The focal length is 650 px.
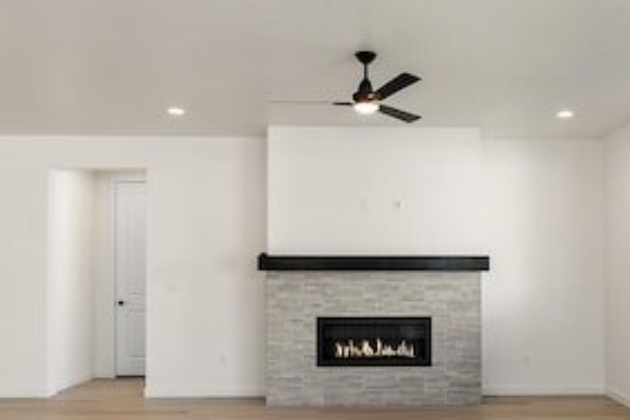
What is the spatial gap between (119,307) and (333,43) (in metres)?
5.26

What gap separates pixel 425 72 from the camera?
14.9ft

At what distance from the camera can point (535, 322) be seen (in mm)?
6389

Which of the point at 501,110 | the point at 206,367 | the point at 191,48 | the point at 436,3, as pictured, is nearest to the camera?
the point at 436,3

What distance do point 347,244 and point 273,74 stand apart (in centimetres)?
210

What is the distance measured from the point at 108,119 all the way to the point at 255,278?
79.3 inches

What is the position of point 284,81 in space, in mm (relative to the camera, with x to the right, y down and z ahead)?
(-186, -917, 4876)

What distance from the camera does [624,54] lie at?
4.04 m

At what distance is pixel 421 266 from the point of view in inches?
237

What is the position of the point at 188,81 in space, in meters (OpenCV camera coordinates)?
(-0.88, -0.92, 4.99)

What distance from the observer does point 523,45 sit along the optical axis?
12.9 ft

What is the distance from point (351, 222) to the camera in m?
6.30

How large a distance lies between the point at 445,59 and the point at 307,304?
9.46 feet

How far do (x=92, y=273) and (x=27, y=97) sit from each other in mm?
2960

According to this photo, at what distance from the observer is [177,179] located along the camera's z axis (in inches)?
273

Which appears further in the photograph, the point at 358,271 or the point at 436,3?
the point at 358,271

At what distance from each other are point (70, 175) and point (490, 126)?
179 inches

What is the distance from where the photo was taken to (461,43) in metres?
3.95

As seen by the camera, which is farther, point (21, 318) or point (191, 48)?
point (21, 318)

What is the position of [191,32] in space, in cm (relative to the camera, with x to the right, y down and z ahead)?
(-68, -101, 398)

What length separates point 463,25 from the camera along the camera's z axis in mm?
3664

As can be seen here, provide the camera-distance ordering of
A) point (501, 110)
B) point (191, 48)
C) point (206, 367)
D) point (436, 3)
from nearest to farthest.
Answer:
point (436, 3) < point (191, 48) < point (501, 110) < point (206, 367)

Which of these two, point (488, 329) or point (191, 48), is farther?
point (488, 329)
